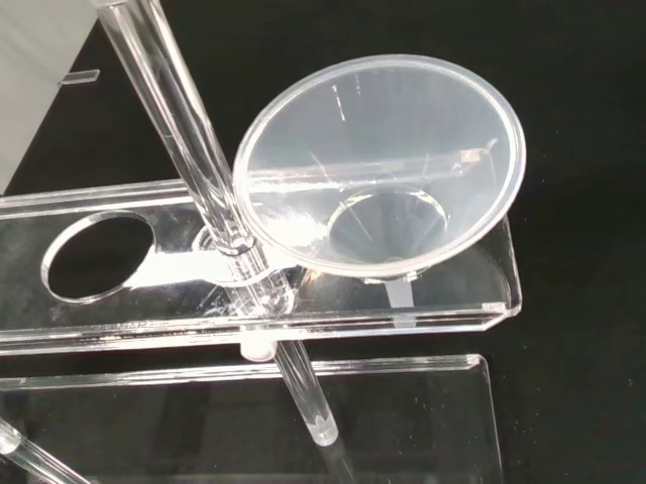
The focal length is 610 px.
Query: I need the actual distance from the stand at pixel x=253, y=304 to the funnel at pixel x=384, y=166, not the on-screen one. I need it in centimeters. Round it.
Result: 7 cm.
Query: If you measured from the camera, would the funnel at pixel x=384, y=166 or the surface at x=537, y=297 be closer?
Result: The funnel at pixel x=384, y=166.
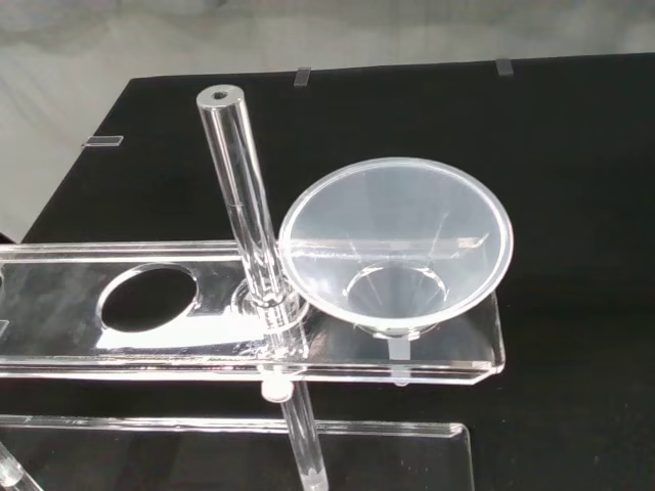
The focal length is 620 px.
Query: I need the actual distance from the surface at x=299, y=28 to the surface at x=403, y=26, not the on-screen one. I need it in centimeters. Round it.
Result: 19 cm.
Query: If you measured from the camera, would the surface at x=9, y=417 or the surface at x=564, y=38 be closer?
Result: The surface at x=9, y=417.
